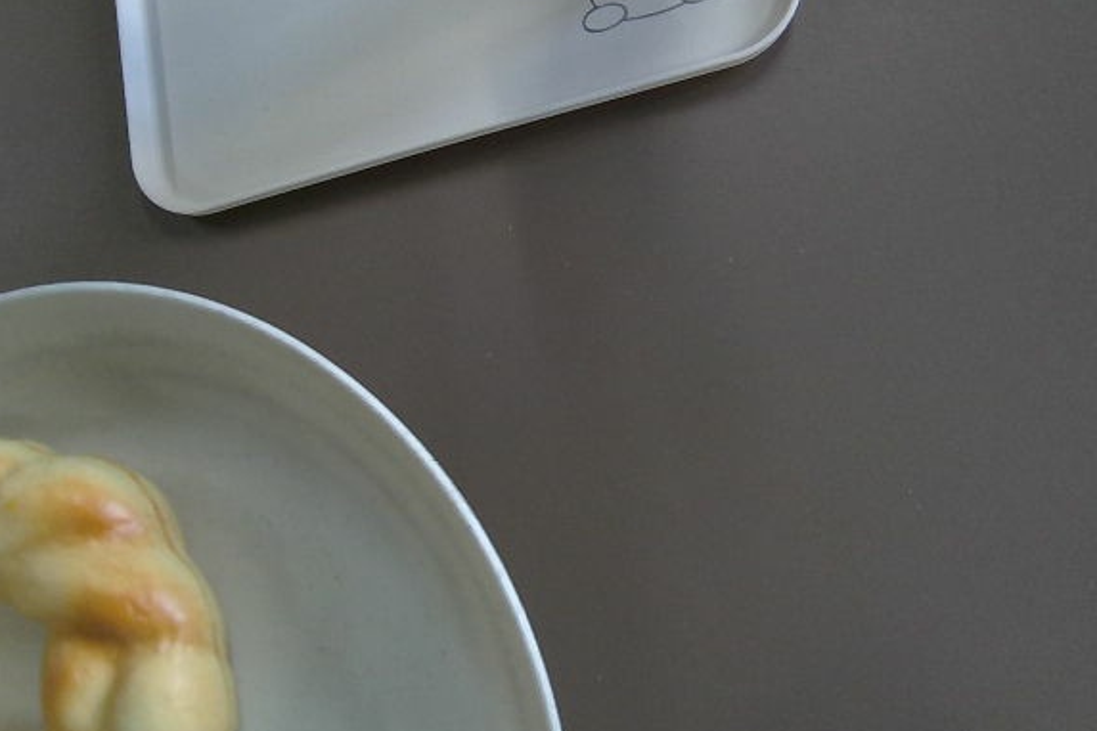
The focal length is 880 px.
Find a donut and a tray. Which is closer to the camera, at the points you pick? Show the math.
Donut: at (69, 538), depth ≈ 17.6 cm
Tray: at (316, 35), depth ≈ 41.3 cm
Depths: 17.6 < 41.3
Closer: donut
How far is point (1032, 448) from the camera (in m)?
0.32
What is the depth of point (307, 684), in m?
0.19
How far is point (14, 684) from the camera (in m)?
0.19
